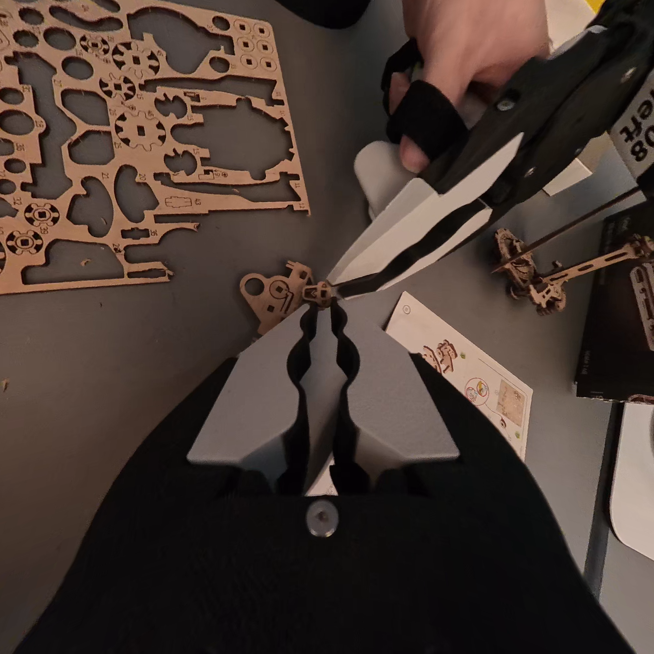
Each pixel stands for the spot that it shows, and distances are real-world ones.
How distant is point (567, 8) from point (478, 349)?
0.362 meters

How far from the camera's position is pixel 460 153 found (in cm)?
11.2

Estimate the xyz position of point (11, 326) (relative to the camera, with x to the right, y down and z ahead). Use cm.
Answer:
(-14.0, 0.0, 12.2)

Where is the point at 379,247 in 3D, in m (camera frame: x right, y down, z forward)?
(0.025, -0.039, 0.133)

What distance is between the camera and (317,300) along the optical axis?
14.9cm

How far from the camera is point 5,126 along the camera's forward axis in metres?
0.130

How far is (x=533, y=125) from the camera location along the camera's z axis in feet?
0.369

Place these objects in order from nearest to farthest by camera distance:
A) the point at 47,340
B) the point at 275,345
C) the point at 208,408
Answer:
1. the point at 208,408
2. the point at 275,345
3. the point at 47,340

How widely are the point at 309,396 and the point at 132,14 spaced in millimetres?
239

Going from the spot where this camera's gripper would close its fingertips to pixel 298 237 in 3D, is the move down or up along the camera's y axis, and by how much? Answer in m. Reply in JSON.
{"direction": "up", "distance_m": 0.043}

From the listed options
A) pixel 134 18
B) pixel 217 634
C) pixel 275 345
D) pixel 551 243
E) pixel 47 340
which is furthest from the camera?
pixel 551 243

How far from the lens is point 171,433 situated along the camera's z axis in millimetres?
70

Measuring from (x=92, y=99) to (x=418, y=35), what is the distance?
169mm

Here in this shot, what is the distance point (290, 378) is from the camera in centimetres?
8.6

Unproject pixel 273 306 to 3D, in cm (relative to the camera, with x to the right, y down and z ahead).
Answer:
(-3.0, -1.1, 15.4)

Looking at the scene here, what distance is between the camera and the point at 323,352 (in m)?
0.169

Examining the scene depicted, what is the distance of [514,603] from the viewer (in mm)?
41

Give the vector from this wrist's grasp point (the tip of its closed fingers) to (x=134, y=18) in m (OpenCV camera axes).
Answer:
(-0.108, -0.163, 0.003)

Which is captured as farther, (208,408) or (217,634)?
(208,408)

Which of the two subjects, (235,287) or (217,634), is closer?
(217,634)

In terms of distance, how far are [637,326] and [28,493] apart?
395mm

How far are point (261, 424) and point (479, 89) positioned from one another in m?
0.197

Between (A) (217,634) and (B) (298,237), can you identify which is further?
(B) (298,237)

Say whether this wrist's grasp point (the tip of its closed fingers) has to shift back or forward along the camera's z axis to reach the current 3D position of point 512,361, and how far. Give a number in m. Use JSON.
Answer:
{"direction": "forward", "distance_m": 0.069}

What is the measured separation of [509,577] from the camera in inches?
1.70

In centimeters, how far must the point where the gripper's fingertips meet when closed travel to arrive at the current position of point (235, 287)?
5.2

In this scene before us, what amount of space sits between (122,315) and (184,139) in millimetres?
106
